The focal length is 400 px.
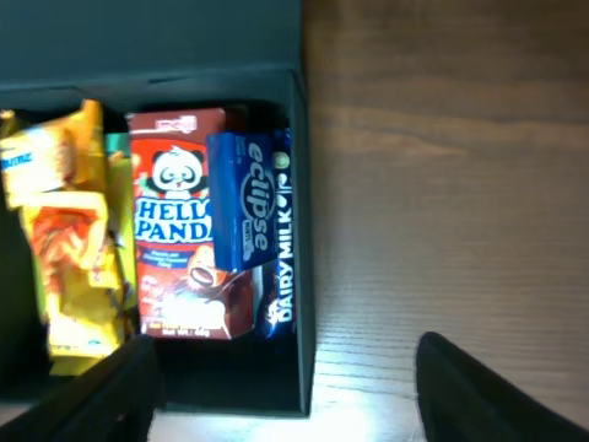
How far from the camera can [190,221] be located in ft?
0.78

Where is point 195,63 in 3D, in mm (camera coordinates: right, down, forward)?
(-50, -79, 197)

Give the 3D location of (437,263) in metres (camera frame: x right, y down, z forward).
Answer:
(0.097, 0.029, 0.275)

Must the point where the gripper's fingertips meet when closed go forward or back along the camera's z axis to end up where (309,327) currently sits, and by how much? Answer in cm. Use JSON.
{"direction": "forward", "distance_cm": 14.9}

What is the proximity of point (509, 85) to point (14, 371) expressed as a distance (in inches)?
14.84

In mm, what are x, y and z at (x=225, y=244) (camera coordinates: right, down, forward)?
(-39, 13, 221)

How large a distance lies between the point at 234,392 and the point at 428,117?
0.693 feet

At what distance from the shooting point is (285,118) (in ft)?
0.89

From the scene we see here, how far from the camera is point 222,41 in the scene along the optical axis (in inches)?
7.87

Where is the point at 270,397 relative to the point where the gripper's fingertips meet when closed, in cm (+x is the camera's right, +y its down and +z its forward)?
(-1.0, 6.4, 12.6)

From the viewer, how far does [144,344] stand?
0.09 meters

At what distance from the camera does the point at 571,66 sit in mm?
255

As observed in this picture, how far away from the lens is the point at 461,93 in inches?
10.34

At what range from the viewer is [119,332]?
24.4 cm

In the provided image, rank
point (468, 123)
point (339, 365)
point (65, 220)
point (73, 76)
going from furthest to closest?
point (339, 365) > point (468, 123) > point (65, 220) > point (73, 76)

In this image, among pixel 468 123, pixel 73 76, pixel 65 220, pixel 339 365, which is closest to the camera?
pixel 73 76

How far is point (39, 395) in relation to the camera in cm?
23.3

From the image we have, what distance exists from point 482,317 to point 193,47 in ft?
0.82

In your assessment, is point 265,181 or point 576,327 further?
point 576,327

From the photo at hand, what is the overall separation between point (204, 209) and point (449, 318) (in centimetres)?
18.2

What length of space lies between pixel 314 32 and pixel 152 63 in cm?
11.8

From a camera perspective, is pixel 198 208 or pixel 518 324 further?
pixel 518 324

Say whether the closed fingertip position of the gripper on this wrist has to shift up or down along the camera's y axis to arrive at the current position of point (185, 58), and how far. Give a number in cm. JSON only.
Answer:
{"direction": "up", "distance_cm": 11.7}

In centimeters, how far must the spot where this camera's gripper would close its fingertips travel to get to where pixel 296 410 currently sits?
13.3

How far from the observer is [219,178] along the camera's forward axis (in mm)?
217

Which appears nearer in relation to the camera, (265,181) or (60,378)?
(265,181)

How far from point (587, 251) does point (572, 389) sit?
9.6 centimetres
